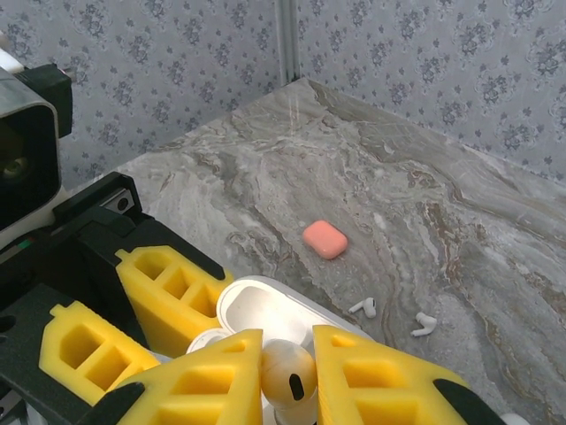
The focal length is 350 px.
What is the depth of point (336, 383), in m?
0.063
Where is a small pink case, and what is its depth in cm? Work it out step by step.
Pixel: (321, 235)
Opposite edges: (309, 225), (340, 253)
Apparent size = √((340 - 309)² + (253 - 225)²) = 42 px
Actual size ≈ 5.9 cm
Depth = focal length · actual size / apparent size = 350 · 5.9 / 42 = 49.2 cm
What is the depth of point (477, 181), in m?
0.551
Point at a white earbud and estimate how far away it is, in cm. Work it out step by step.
Pixel: (429, 322)
Opposite edges: (419, 335), (428, 316)
Apparent size = √((428 - 419)² + (335 - 316)²) = 21 px
Actual size ≈ 2.4 cm
Depth = focal length · actual size / apparent size = 350 · 2.4 / 21 = 40.0 cm
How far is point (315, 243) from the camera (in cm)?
46.8
